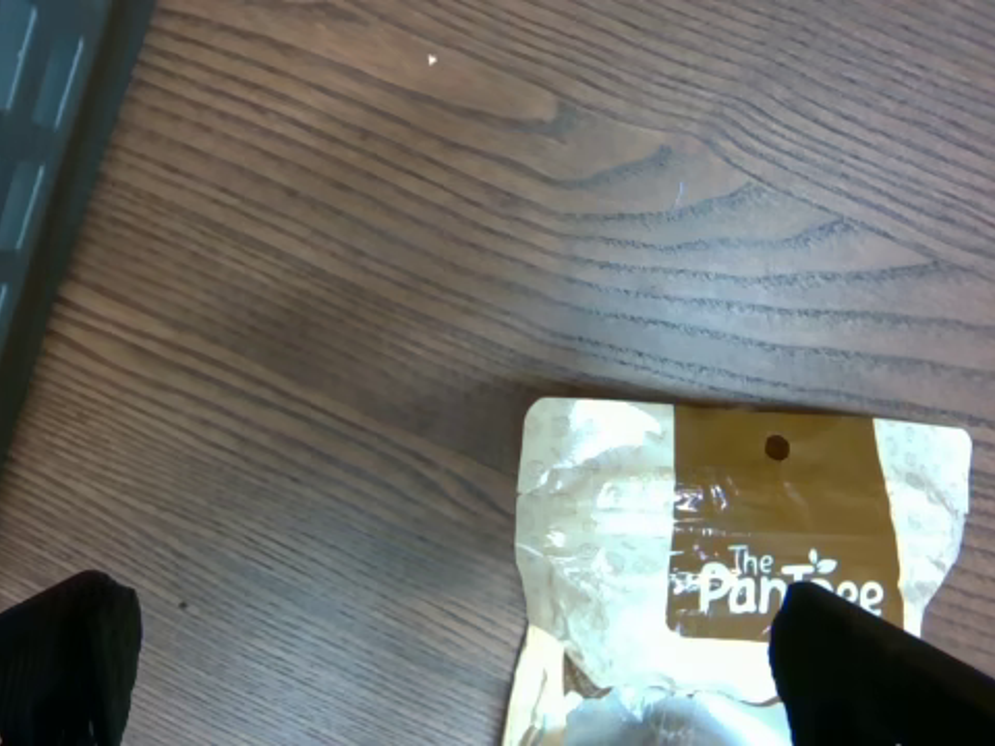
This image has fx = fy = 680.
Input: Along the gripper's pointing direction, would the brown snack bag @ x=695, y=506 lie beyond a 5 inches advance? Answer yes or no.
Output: No
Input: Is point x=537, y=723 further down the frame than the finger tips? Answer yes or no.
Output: Yes
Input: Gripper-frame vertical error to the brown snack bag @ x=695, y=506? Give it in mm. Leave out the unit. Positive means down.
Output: 44
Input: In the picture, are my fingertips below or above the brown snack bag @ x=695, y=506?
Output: Below
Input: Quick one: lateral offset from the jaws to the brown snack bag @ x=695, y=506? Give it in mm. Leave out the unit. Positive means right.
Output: 71
